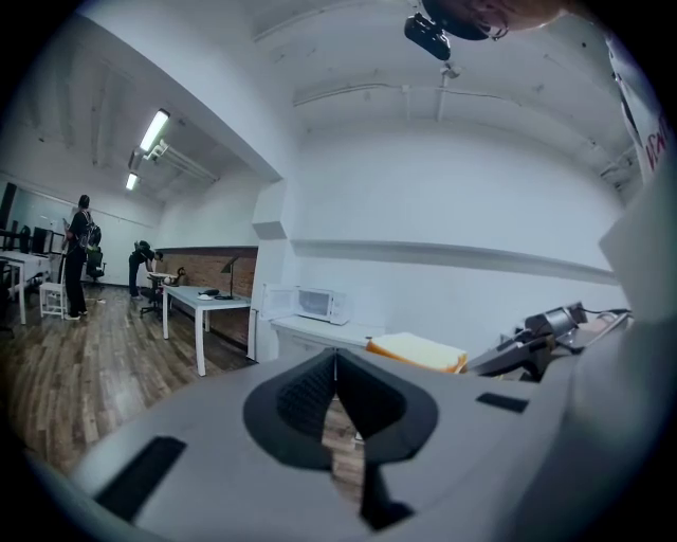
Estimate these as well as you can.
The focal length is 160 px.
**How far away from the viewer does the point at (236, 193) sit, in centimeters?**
208.9 centimeters

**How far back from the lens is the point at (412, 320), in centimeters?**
131.7 centimeters

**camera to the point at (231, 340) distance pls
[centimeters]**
195.2 centimeters

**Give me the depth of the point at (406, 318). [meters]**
1.334 meters

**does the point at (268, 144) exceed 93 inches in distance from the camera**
nope

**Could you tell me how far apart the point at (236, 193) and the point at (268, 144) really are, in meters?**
1.240 meters

